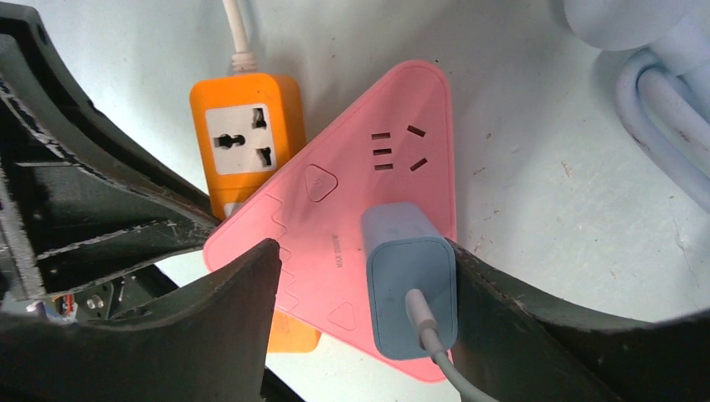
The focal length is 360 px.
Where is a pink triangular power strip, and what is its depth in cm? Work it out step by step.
Position in the image: (376, 161)
Opposite edges: (315, 327), (445, 79)
Apparent size = sqrt((445 - 315)^2 + (327 - 79)^2) = 280 px
Physical size: about 12.5 cm
Distance = focal length * physical size / apparent size = 360 * 12.5 / 280 = 16.1 cm
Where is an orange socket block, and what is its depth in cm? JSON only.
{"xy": [247, 112], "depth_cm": 17.4}
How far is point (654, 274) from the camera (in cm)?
15.5
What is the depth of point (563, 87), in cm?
14.9
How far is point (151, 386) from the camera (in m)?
0.060
